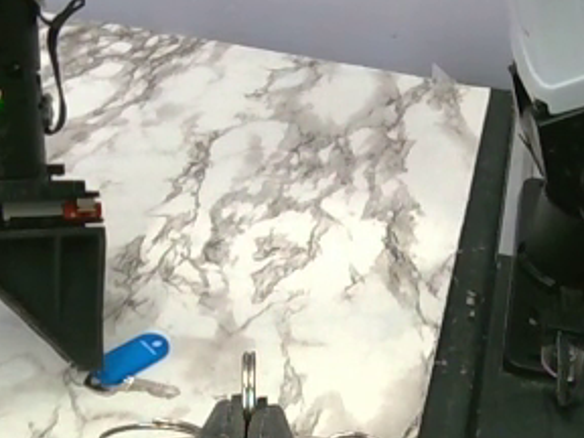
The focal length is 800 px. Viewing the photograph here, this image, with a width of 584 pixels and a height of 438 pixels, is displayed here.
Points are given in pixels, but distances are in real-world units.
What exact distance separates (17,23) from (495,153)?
398mm

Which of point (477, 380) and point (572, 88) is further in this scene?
point (477, 380)

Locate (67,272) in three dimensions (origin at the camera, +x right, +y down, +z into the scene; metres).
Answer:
(-0.115, 0.028, 0.405)

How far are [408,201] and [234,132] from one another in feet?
0.512

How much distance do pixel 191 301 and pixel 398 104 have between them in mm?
299

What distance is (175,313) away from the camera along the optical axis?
483 mm

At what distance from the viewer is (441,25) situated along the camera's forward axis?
76.1cm

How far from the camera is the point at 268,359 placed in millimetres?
456

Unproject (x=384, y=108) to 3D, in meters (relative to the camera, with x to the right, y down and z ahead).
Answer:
(0.078, -0.092, 0.695)

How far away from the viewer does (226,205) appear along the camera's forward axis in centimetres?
57.2

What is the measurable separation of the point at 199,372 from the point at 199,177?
0.193 metres

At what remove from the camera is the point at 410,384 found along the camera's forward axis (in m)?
0.447

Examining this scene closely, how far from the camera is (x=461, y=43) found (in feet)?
2.507

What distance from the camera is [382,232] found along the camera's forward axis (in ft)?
1.828

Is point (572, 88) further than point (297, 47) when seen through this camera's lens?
No

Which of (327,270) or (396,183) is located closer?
(327,270)

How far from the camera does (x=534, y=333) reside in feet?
1.555

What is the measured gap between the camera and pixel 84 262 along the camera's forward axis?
408 millimetres

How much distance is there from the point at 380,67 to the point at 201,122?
0.221 metres

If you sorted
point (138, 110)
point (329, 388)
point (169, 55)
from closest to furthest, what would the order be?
point (329, 388)
point (138, 110)
point (169, 55)

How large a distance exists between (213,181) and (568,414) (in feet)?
0.986

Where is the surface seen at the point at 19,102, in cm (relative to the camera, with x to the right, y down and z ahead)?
(-12.8, -5.4, 38.1)

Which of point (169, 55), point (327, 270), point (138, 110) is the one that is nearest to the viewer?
point (327, 270)
